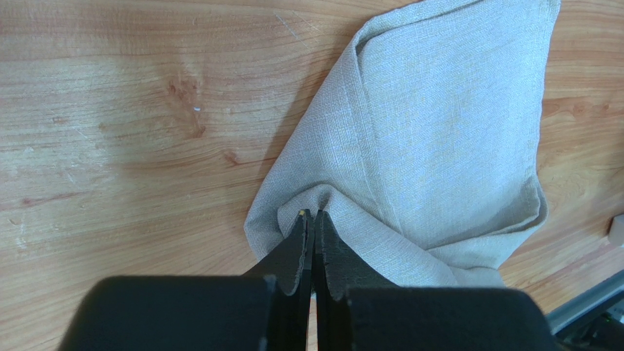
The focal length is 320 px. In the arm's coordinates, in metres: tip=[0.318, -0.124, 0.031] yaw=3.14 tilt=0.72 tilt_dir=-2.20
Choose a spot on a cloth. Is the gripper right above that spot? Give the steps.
Cloth: at (408, 155)
Where the gripper would land: (299, 205)
Error right in the image: about 0.074 m
Error up in the image: about 0.018 m
Image right, in the arm's axes = (cos(yaw), sin(yaw)) = (cos(3.14), sin(3.14)) = (-1.000, 0.002)
Image up, in the arm's axes = (-sin(yaw), cos(yaw)) = (-0.002, -1.000)
Move = error right * image right + error up * image up = 0.074 * (-1.000, 0.002) + 0.018 * (-0.002, -1.000) = (-0.074, -0.018) m
New position = tip + move = (0.318, -0.124) + (-0.074, -0.018) = (0.244, -0.142) m
Length of the move = sqrt((-0.074)^2 + (-0.018)^2) = 0.076 m
Lined up (within 0.02 m)? 0.076 >= 0.02, so no
